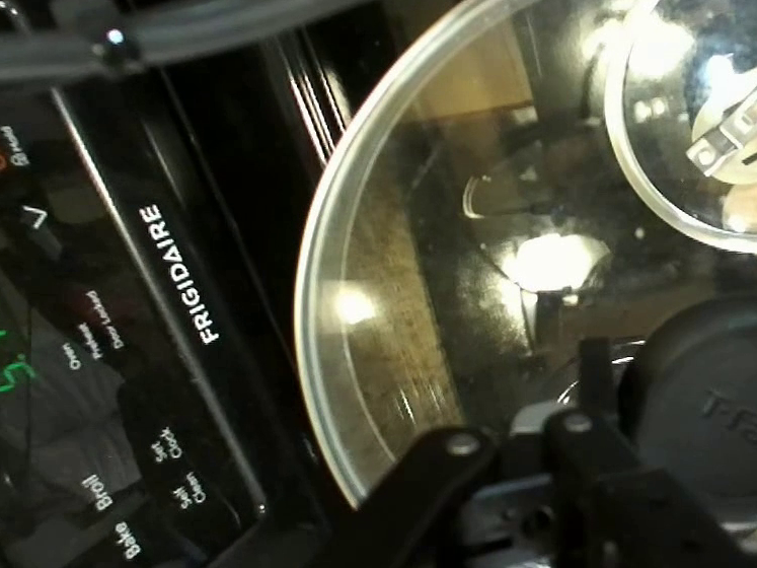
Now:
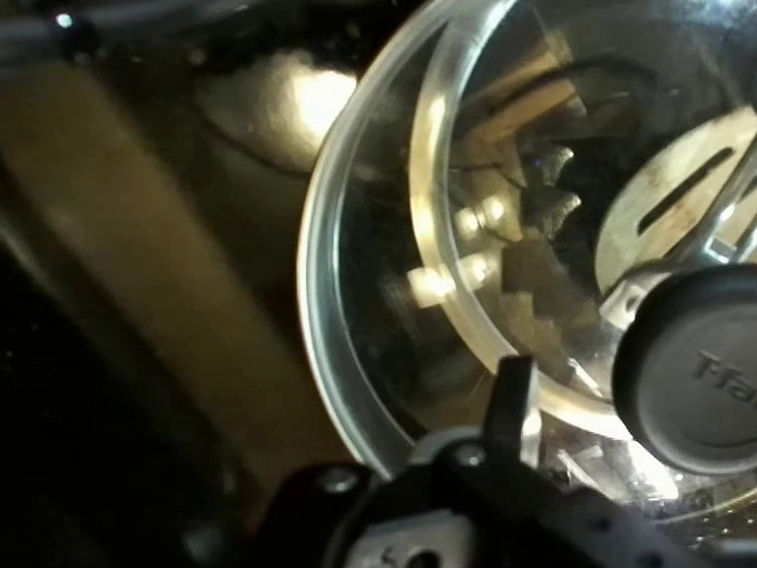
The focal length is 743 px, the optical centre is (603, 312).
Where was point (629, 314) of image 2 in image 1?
[703, 156]
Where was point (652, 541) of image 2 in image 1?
on the gripper
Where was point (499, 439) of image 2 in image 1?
on the gripper
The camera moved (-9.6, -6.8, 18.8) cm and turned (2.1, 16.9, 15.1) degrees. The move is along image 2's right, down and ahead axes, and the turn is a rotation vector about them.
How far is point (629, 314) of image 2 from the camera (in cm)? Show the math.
In image 1: (703, 156)
Lens distortion: small
With the camera's turn undone = (703, 156) rotated by (-2.1, -16.9, -15.1) degrees = (444, 191)
Shift in x = 444 - 629 = -185 px
Pixels from centre = 444 - 603 = -159 px
Depth = (focal length · move right - pixels from centre · move ahead) / shift = (743 · (-9.6) - (-159) · 18.8) / (-185) = (-7132.8 - (-2989.2)) / (-185) = -4143.6 / (-185) = 22.4 cm
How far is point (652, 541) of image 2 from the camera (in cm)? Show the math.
In image 1: it moves with the camera, so can't triangulate
Depth by eye ≈ 8.9 cm
